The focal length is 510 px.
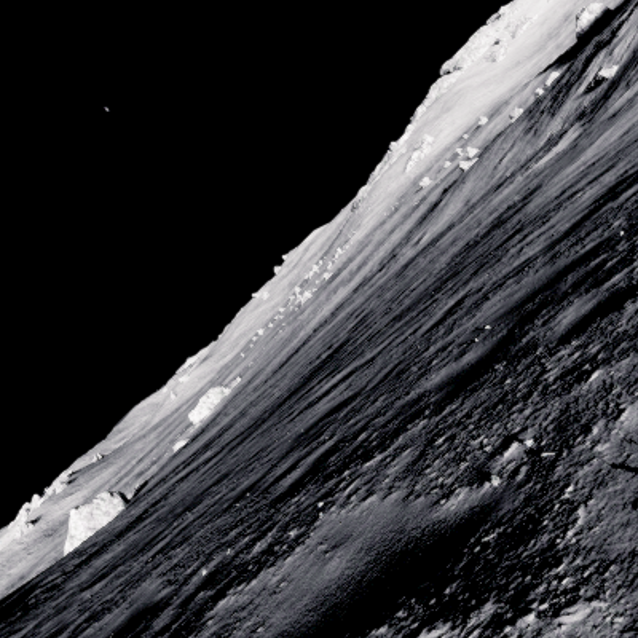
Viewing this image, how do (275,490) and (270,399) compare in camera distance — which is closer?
(275,490)

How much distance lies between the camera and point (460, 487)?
2810 mm

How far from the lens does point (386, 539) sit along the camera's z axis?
2859 millimetres

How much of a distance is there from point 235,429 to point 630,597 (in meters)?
22.0

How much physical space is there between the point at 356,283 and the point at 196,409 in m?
28.3

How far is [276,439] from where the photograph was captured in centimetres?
1012

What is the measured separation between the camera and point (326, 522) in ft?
12.3

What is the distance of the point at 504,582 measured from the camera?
194 cm

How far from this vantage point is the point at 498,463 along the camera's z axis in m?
2.75

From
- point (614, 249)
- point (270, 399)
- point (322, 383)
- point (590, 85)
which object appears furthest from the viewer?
point (590, 85)

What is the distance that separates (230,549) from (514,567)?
3.66 m

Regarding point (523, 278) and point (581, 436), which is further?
point (523, 278)

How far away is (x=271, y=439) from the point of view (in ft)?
35.1

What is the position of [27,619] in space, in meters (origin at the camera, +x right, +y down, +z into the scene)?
(-7.58, 7.81, 12.57)

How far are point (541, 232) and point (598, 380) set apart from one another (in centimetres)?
755

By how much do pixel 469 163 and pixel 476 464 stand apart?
52.6 metres

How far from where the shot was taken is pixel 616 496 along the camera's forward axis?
1946 mm

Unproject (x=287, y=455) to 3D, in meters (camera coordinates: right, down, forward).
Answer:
(-0.49, 1.98, 7.50)

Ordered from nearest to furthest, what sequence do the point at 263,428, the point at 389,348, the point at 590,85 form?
the point at 389,348 < the point at 263,428 < the point at 590,85

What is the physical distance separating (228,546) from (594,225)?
5.74m

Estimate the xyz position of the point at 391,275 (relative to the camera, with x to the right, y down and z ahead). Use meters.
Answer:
(4.77, -3.08, 36.21)

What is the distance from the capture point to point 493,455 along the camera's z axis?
2867mm

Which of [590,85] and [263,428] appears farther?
[590,85]
